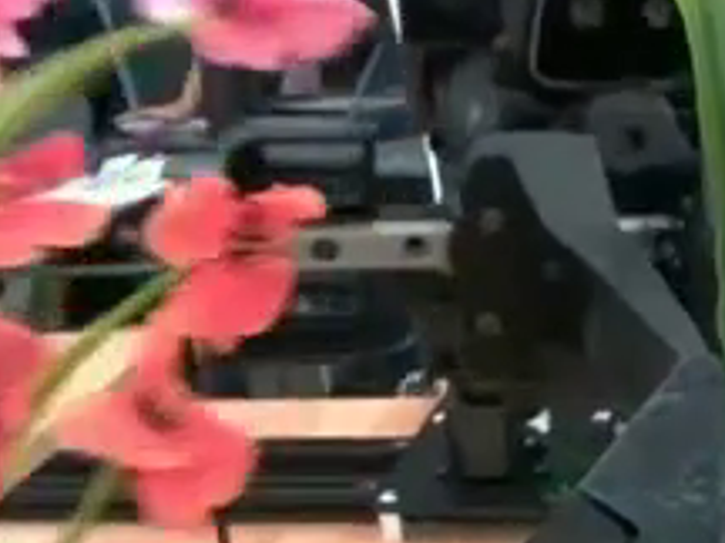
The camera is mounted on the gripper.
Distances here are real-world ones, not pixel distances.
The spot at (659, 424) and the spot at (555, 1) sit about 195 mm from each other.
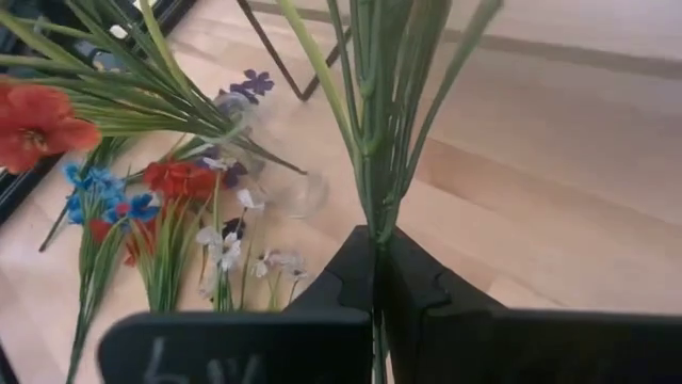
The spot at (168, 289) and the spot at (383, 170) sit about 348 mm from each other.
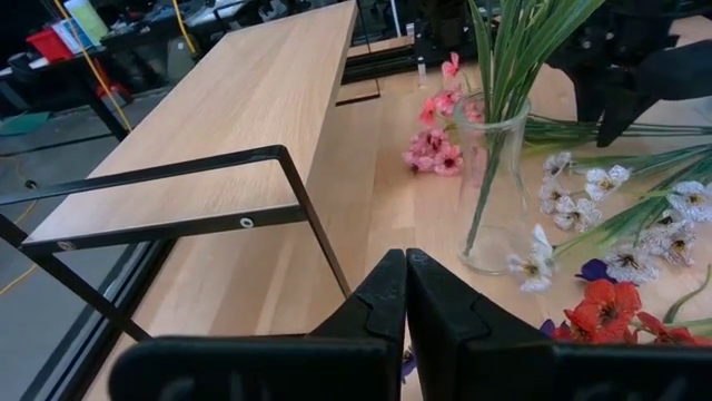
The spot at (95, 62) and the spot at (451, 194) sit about 2222 mm from each other.
